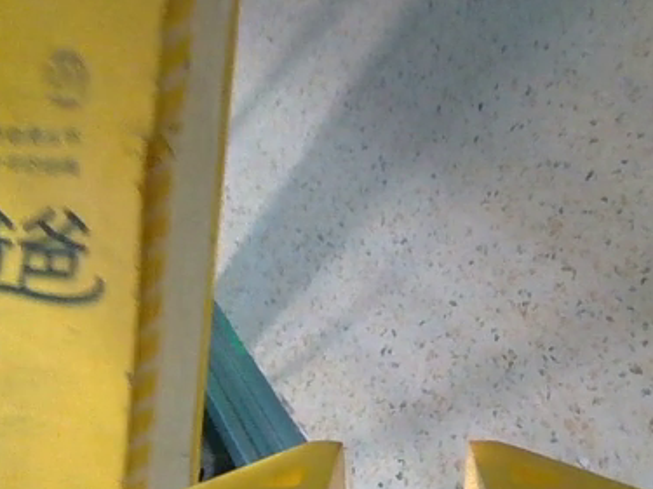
So how far away from us is the point at 289,437 in this picture? Tell me briefly. -> 14.6 inches from the camera.
What is the depth value of the point at 460,107? Answer in a sentence. -> That's 12.7 inches.
From where the camera sits, does the point at 298,152 lie nearer than the point at 26,197? Yes or no? -> no
Distance from the point at 150,388 to the point at 349,239? Answer in a sentence. -> I get 9.9 inches.
i need the depth for the point at 359,80
Answer in a sentence. -> I'd say 15.5 inches.
